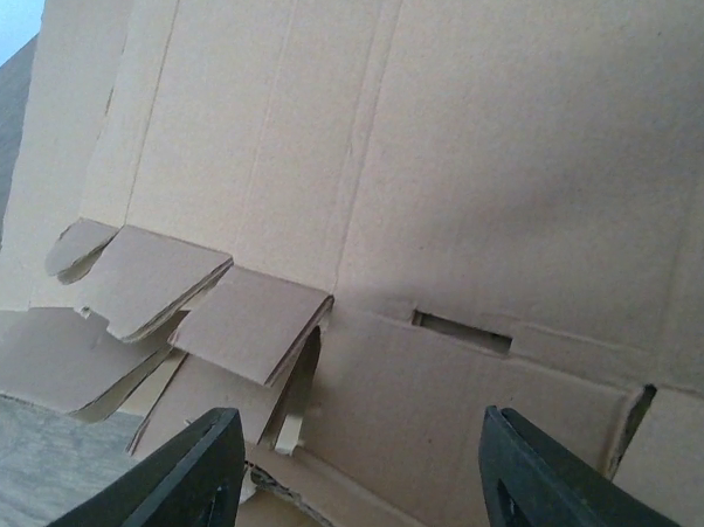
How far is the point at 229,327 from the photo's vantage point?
0.492ft

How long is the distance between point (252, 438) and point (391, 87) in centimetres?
11.7

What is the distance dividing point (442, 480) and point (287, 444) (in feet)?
0.161

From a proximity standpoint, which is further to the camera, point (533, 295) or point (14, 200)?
point (14, 200)

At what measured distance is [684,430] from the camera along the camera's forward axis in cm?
8.7

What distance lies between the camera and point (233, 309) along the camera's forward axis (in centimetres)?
15.6

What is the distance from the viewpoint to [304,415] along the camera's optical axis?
146mm

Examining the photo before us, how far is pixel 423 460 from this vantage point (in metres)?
0.121

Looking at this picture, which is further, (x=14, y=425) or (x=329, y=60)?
(x=14, y=425)

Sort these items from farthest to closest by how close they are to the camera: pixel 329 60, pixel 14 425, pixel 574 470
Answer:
pixel 14 425 > pixel 329 60 > pixel 574 470

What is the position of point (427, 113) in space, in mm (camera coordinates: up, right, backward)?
(45, 23, -139)

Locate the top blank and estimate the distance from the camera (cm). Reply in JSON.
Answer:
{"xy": [357, 458], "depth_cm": 13.2}

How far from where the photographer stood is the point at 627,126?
10.6 cm

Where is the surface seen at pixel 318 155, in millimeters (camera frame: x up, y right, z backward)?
(38, -12, -161)

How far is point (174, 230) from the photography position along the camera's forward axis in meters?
0.201

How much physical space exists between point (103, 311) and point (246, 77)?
0.111 metres

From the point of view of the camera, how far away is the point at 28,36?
441mm

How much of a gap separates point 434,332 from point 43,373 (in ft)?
0.584
